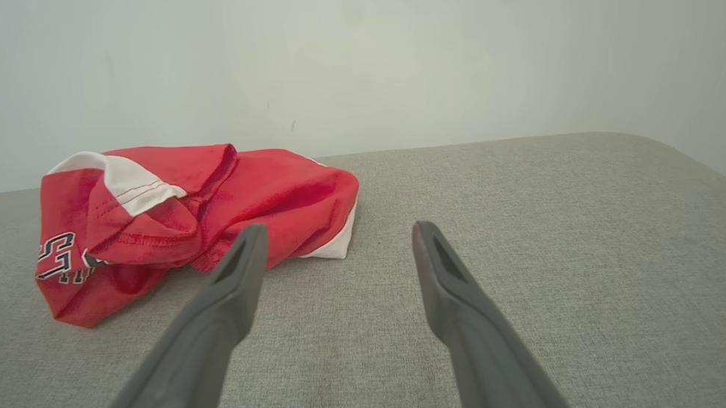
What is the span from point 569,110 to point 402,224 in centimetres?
45.3

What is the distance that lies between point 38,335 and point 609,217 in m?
0.424

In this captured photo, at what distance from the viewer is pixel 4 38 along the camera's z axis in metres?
0.543

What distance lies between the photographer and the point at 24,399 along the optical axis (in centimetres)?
18.8

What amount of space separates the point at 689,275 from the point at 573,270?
0.072 metres

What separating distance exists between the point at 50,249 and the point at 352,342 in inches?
7.19

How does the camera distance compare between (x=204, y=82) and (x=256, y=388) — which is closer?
(x=256, y=388)

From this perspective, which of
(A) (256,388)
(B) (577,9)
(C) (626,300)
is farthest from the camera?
(B) (577,9)

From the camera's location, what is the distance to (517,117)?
59.7 cm

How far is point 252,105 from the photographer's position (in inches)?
23.29

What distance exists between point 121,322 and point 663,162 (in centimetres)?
51.0

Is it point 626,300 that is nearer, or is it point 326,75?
point 626,300

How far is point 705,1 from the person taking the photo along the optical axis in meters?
0.511

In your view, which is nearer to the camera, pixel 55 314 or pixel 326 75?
pixel 55 314

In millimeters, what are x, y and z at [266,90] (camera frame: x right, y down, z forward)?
(-153, -182, 581)

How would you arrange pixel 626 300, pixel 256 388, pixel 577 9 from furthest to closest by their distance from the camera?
pixel 577 9, pixel 626 300, pixel 256 388

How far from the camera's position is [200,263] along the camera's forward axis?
0.787 feet

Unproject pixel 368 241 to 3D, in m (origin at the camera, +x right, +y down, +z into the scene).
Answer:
(0.005, 0.028, 0.276)

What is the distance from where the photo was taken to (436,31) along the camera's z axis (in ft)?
1.774

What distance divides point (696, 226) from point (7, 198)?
29.32 inches

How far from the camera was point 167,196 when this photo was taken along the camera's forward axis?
8.84 inches

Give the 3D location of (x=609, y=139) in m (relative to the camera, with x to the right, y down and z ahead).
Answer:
(0.299, -0.078, 0.442)

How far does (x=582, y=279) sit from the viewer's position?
0.752 ft
